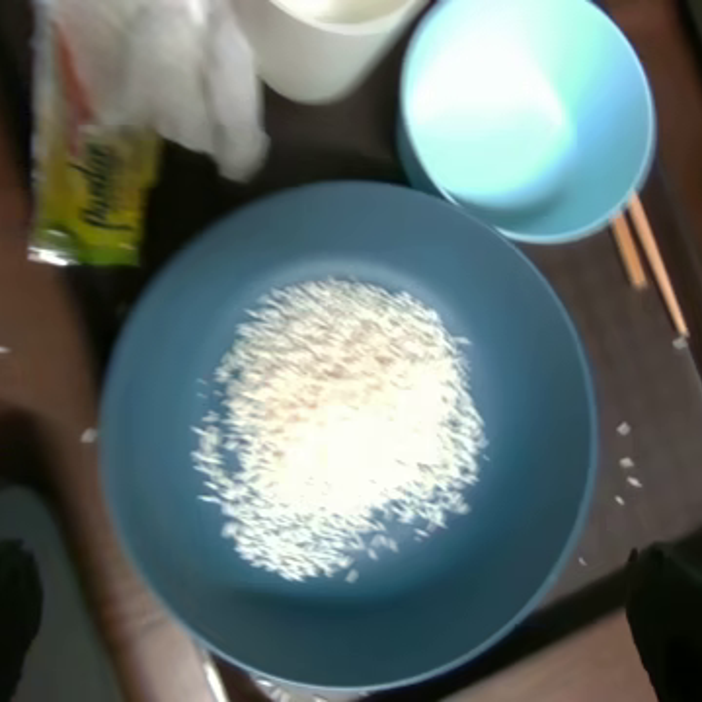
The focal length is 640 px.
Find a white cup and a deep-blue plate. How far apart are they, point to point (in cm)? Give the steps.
White cup: at (320, 39), depth: about 23.4 cm
Deep-blue plate: at (363, 634), depth: about 27.5 cm
Gap in the image plane: about 24.0 cm
Depth gap = 27.5 - 23.4 = 4.1 cm
Straight-line distance = sqrt(gap in the image plane^2 + depth gap^2) = sqrt(24.0^2 + 4.1^2) = 24.3 cm
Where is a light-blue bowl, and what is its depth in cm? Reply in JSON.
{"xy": [529, 123], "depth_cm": 32.6}
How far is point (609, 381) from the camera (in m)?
0.330
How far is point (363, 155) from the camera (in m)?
0.314
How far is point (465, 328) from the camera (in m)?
0.307
